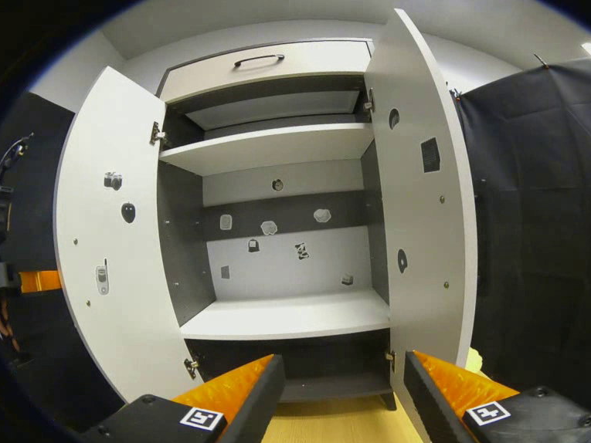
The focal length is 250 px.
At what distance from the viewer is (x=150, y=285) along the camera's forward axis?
409mm

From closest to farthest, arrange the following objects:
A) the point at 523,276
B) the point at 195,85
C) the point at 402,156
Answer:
the point at 402,156 → the point at 195,85 → the point at 523,276

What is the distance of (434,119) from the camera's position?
19.9 cm

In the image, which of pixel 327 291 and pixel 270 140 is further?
pixel 327 291

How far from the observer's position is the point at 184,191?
0.61 meters

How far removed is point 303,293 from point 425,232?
0.52 metres

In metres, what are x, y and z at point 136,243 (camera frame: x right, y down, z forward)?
(-0.298, 0.035, 0.390)

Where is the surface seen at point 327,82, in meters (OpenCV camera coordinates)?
(0.055, -0.355, 0.473)

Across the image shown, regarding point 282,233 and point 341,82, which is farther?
point 282,233

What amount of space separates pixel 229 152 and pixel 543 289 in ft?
3.59

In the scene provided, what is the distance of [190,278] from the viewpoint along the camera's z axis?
59.0 centimetres

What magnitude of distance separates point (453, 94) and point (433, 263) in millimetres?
1206

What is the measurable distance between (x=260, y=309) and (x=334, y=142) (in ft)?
1.63

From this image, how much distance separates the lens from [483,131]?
2.536 feet

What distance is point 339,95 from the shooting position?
0.55 m

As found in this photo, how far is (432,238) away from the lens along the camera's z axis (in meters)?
0.24

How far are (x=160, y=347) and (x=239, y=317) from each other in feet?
0.74

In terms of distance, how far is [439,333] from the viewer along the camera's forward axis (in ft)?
0.69

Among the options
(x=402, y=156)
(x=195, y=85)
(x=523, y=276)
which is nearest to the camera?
(x=402, y=156)

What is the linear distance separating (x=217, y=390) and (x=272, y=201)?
635mm

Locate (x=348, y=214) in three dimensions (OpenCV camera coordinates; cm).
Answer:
(14.8, -2.4, 68.1)

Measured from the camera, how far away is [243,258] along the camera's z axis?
71.5cm
